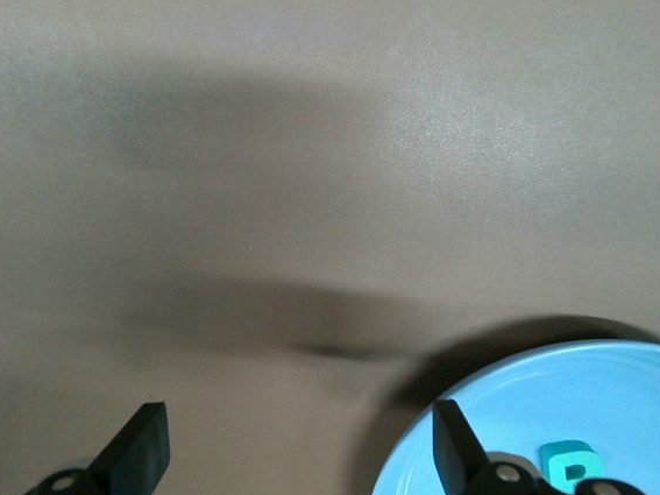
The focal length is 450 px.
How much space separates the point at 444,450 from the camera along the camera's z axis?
132mm

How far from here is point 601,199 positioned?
7.44 inches

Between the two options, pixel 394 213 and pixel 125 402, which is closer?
pixel 394 213

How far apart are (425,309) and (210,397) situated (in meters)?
0.110

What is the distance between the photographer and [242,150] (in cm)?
18.5

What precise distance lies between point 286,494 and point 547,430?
132mm

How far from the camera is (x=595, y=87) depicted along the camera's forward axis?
17.8cm

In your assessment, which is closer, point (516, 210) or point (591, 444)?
point (516, 210)

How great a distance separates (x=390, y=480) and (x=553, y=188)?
14.7 centimetres

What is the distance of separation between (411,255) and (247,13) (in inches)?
4.64

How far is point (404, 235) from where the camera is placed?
19.4cm

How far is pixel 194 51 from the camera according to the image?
0.175 meters

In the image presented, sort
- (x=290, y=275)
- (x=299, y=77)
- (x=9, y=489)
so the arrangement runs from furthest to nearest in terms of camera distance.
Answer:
(x=9, y=489) > (x=290, y=275) > (x=299, y=77)

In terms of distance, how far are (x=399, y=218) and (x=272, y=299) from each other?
6.6cm

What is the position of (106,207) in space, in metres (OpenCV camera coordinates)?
(-0.096, -0.017, 0.192)

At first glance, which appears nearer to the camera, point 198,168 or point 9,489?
point 198,168

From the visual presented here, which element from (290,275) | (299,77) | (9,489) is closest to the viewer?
(299,77)

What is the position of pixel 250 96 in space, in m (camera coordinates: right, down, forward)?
(-0.032, -0.061, 0.180)

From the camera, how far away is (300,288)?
200mm

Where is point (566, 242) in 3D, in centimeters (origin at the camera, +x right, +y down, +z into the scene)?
(10.2, -0.2, 19.4)

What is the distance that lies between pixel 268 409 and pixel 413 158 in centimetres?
13.4

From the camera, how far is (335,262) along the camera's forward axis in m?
0.197

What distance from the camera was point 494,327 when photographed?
20.4 centimetres
